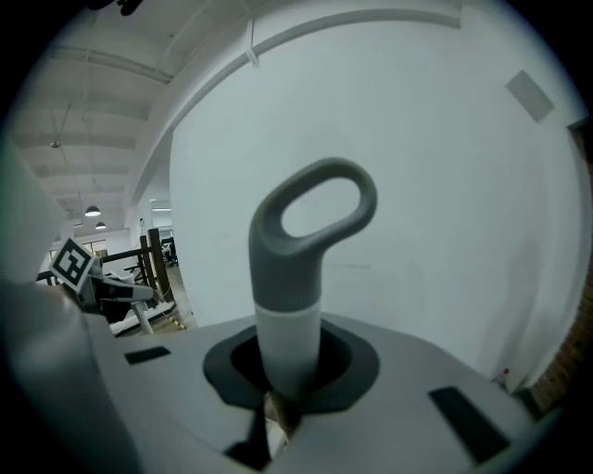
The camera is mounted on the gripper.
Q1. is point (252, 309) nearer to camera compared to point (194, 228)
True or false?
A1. true

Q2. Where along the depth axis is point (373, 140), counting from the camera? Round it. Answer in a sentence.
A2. In this image, the depth of point (373, 140) is roughly 14 in.

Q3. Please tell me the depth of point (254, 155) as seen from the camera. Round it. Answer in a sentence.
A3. The camera is separated from point (254, 155) by 21 in.

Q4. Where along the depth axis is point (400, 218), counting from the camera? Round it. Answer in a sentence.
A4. The range from the camera to point (400, 218) is 14 in.

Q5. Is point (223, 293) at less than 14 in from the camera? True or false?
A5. false

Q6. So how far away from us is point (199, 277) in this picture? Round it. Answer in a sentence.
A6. Point (199, 277) lies at roughly 33 in from the camera.

